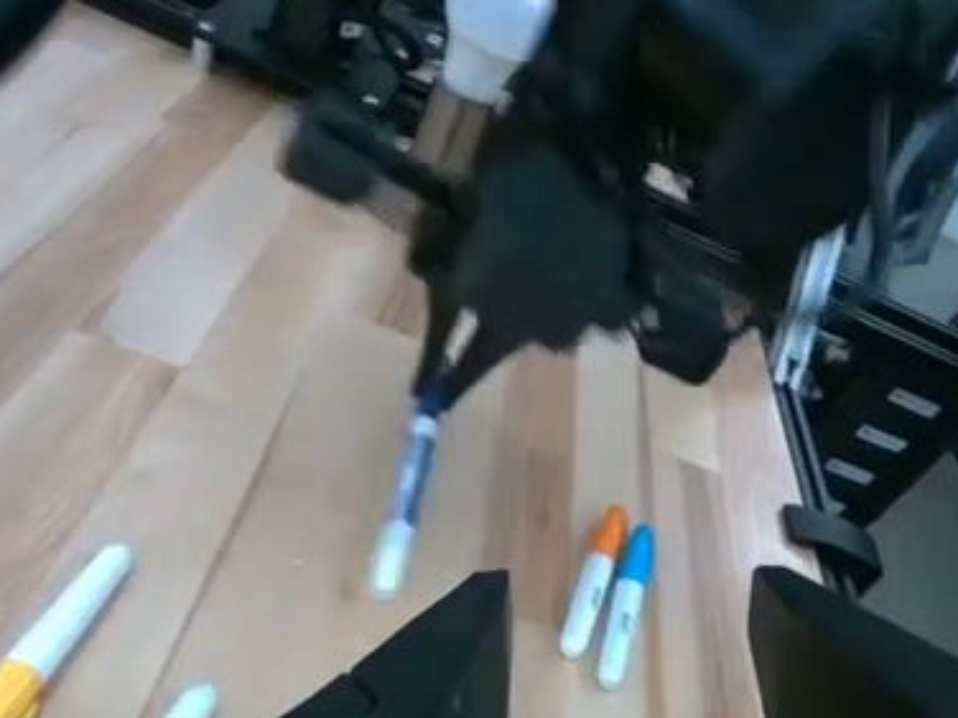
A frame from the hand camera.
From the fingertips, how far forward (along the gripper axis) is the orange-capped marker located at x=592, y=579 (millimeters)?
212

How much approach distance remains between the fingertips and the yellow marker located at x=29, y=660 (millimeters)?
97

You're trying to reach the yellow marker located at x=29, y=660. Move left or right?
left

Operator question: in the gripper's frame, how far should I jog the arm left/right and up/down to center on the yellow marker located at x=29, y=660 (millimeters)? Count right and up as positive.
(-158, -72)

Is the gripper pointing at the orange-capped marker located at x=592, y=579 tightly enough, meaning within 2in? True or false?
False.

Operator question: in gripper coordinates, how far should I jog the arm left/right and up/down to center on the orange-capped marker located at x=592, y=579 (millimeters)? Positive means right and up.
(1, -107)

